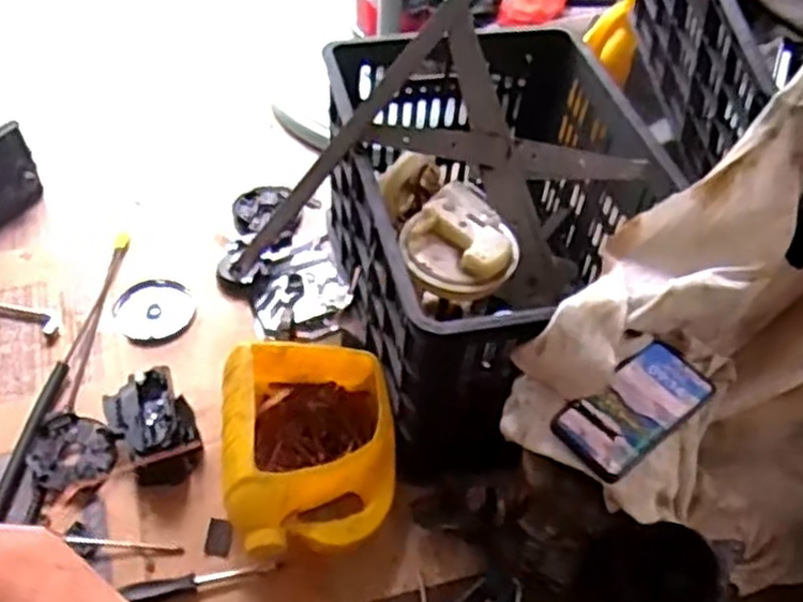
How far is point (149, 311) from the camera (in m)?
1.051
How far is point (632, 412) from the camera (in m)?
0.740
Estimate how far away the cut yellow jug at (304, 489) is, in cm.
87.1
